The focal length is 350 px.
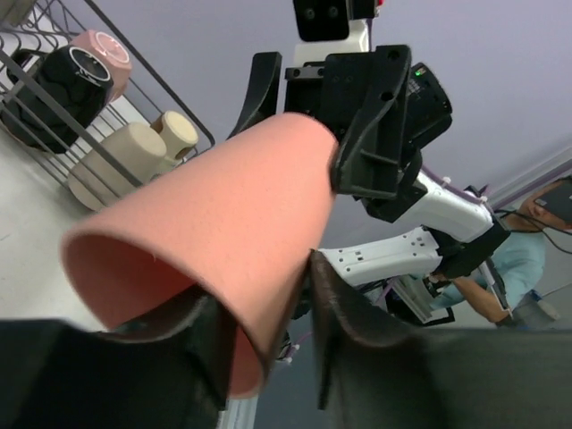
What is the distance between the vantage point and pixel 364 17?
0.249 metres

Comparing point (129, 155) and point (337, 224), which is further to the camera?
point (337, 224)

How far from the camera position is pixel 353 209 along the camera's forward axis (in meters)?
0.815

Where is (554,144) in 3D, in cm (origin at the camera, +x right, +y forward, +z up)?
(53.9, 70.6, 15.0)

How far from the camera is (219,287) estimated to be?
3.72 inches

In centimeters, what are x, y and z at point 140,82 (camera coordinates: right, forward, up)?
(-30.3, 69.3, 27.0)

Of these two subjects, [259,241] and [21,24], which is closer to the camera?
[259,241]

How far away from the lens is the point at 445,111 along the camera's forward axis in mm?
307

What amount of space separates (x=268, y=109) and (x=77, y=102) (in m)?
0.267

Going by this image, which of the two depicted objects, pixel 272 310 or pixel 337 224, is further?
pixel 337 224

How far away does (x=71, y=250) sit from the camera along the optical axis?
11.8 centimetres

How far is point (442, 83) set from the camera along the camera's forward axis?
2.167 ft

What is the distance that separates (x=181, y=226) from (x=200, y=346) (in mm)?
38

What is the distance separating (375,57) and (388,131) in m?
0.048

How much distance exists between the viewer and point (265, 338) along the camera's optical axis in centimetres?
10.7

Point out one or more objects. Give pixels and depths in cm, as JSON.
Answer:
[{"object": "dark mug", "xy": [54, 85], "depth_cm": 36.9}]

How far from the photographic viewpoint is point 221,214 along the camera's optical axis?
0.365 ft

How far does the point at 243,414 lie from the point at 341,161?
0.418 metres
